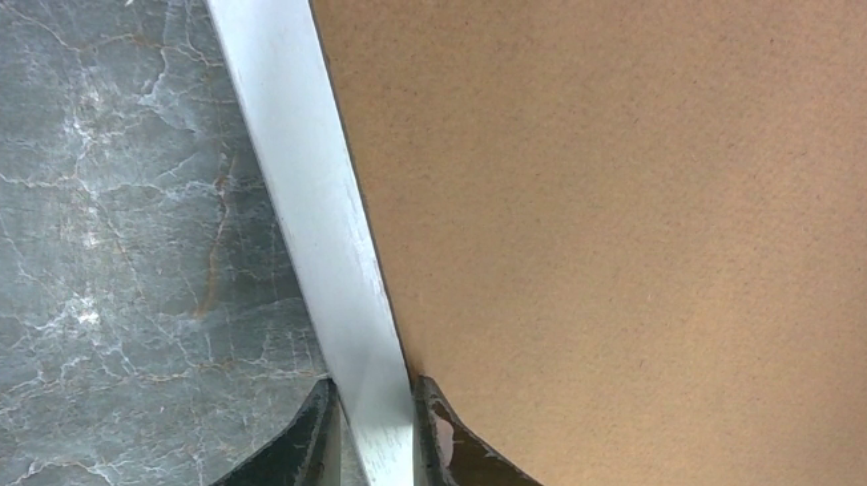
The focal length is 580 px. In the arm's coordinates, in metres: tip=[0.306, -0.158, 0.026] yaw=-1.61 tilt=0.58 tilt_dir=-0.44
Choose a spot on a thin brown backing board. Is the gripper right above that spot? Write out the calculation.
Thin brown backing board: at (648, 166)
Where the gripper would land: (369, 376)
Error right in the image ≈ 0.073 m
Error up in the image ≈ 0.056 m
Image right, in the arm's axes = (cos(yaw), sin(yaw)) = (cos(-1.61), sin(-1.61)) = (-0.039, -0.999)
Image up, in the arm's axes = (-sin(yaw), cos(yaw)) = (0.999, -0.039)
Move = error right × image right + error up × image up = 0.073 × (-0.039, -0.999) + 0.056 × (0.999, -0.039) = (0.053, -0.075) m
Target = tip + move = (0.306, -0.158) + (0.053, -0.075) = (0.359, -0.233) m
Distance to move = √(0.053² + (-0.075)²) = 0.092 m
Lined up (within 0.02 m)? 0.092 ≥ 0.02, so no
